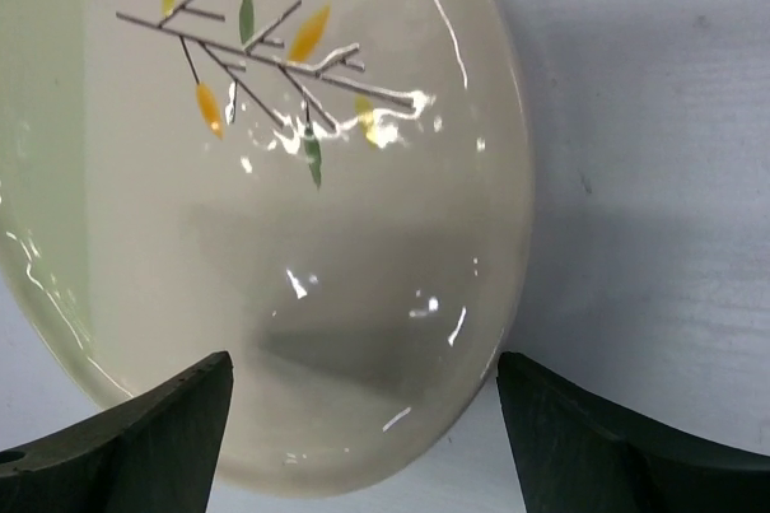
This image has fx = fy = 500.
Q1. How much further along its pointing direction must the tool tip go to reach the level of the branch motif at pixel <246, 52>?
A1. Something like 73 millimetres.

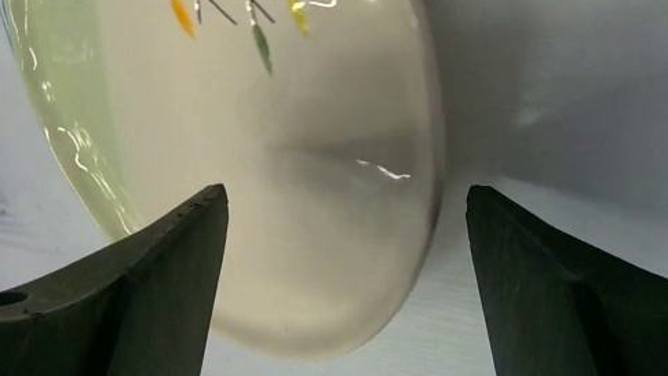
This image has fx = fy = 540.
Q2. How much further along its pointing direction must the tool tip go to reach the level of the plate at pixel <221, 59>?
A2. Something like 63 millimetres.

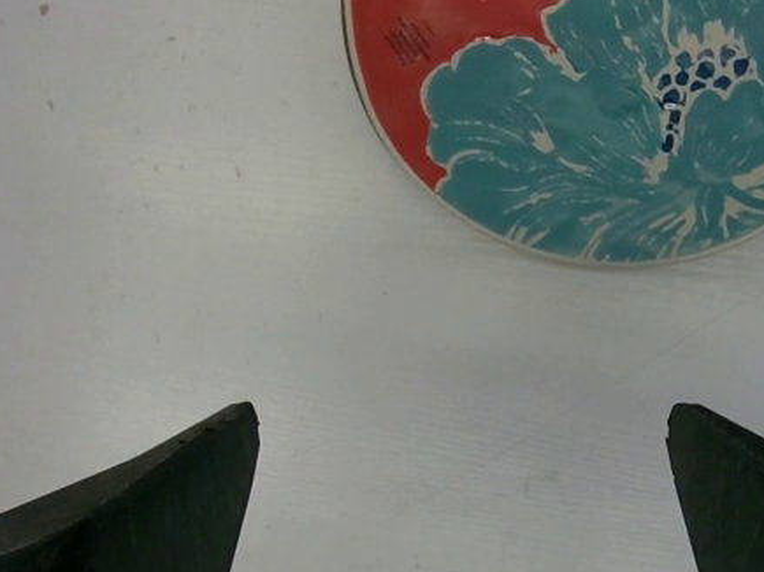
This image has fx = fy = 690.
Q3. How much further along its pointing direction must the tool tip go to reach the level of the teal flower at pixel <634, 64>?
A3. Something like 173 millimetres.

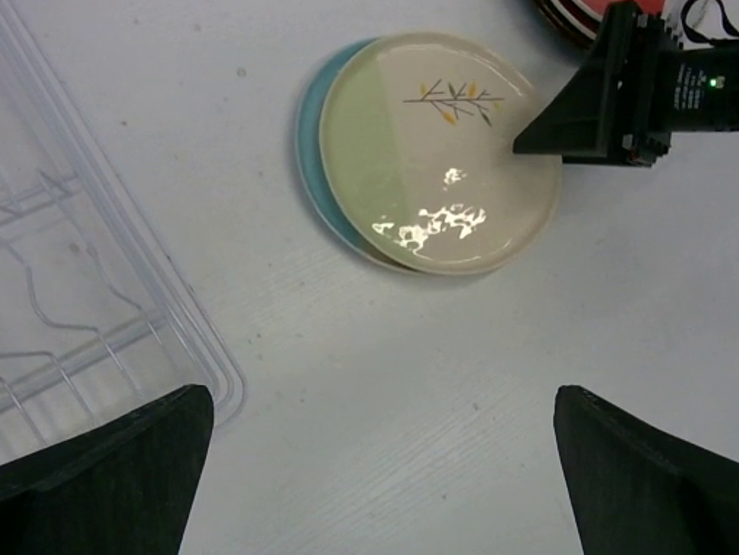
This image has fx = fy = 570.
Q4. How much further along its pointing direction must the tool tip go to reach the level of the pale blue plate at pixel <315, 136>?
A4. Something like 324 millimetres.

